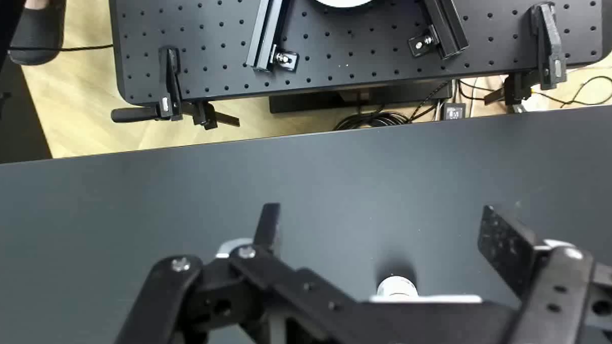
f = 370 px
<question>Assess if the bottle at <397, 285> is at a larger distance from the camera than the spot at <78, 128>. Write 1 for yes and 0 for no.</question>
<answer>0</answer>
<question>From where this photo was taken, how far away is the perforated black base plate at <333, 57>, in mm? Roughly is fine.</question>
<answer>508</answer>
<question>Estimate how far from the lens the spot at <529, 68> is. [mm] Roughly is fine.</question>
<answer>473</answer>
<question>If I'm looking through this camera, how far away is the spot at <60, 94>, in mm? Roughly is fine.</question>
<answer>1442</answer>
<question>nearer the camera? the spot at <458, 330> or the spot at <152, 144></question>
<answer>spot at <458, 330></answer>
